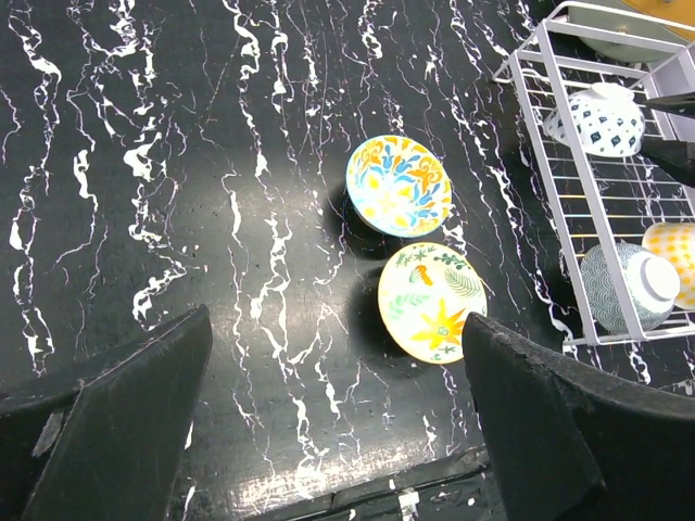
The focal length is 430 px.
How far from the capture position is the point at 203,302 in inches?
16.24

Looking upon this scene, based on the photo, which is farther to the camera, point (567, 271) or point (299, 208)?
point (567, 271)

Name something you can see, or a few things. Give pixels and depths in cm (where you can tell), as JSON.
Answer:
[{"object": "white wire dish rack", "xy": [543, 163]}, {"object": "blue-patterned bowl", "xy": [604, 288], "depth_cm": 47.9}, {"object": "yellow-cream bowl", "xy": [673, 255], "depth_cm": 51.1}]

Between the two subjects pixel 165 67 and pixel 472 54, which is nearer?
pixel 165 67

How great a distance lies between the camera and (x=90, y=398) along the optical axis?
7.3 centimetres

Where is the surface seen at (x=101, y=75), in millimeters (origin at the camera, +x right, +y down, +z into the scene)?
(-255, -201, 450)

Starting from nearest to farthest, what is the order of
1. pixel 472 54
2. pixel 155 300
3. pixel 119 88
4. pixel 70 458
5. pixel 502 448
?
pixel 70 458
pixel 502 448
pixel 155 300
pixel 119 88
pixel 472 54

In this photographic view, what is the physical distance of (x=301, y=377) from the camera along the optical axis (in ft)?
1.376

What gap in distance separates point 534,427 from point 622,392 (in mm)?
24

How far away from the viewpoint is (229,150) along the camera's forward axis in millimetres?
468

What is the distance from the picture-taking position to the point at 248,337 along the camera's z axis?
416 millimetres

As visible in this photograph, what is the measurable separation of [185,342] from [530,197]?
1.835ft

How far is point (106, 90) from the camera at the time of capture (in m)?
0.447

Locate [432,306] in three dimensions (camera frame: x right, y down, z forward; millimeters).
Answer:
(103, 48, 472)

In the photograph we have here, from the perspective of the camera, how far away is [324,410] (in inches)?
16.39

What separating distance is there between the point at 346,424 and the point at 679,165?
486 mm

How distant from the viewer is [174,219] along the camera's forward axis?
1.405 feet

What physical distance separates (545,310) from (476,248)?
11.9 cm
